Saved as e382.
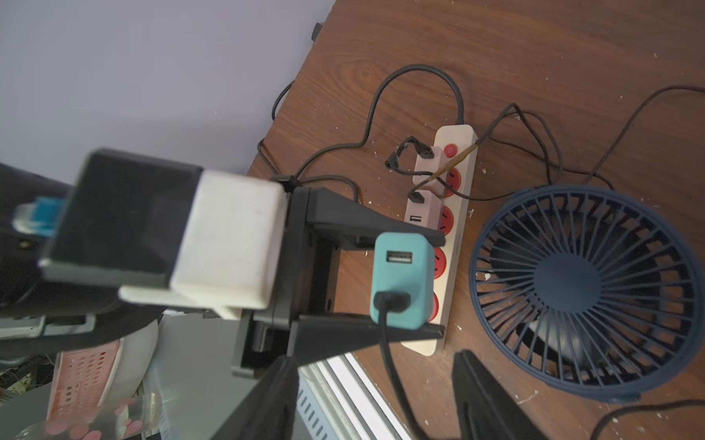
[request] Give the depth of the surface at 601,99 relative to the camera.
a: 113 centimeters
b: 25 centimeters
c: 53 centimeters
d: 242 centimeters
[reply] b
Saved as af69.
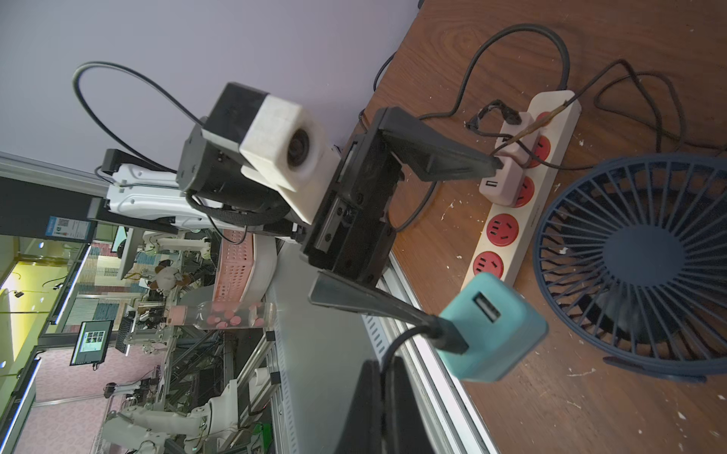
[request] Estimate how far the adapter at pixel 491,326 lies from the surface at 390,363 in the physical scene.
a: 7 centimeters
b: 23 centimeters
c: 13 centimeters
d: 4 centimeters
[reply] d
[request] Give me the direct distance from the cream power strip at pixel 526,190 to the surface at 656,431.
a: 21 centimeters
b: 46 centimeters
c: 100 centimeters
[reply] a
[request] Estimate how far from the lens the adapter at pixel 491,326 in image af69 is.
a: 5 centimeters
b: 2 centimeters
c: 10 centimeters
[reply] c
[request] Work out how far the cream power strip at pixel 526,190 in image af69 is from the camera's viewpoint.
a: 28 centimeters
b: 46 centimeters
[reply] a
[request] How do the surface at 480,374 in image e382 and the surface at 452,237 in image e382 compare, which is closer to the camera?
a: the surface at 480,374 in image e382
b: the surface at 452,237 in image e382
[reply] a
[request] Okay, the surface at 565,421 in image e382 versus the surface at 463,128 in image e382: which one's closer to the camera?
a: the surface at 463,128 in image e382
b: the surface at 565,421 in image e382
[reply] b
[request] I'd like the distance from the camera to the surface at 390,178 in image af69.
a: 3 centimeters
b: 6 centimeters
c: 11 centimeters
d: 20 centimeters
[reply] d
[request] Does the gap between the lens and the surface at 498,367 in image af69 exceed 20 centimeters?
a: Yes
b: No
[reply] b
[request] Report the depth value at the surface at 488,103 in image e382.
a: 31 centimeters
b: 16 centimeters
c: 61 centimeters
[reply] a
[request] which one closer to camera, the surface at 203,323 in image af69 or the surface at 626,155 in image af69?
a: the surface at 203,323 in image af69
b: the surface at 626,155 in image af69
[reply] b
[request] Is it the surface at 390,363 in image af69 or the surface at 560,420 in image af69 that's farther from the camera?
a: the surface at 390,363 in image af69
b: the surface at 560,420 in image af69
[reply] b
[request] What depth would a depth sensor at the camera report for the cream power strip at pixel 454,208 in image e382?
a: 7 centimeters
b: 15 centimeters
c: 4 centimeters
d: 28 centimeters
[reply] d
